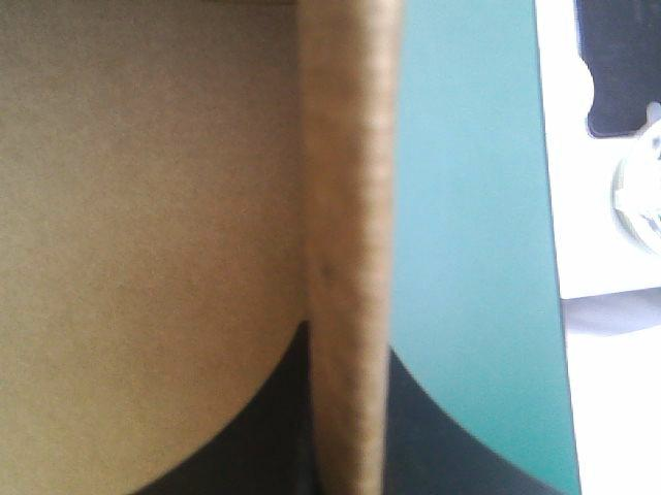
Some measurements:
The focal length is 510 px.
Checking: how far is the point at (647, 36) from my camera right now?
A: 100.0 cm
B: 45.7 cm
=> B
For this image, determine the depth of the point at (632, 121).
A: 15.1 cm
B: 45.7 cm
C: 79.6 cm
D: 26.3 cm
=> B
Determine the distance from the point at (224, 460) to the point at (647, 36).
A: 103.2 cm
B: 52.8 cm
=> B
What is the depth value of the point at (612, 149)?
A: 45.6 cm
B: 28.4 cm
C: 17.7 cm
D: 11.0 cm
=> A
